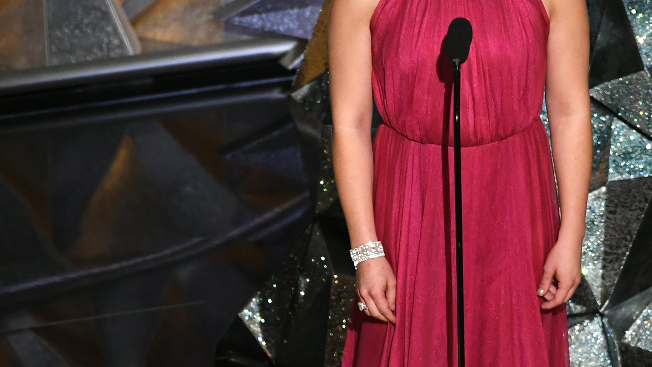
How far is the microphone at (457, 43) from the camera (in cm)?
773.9
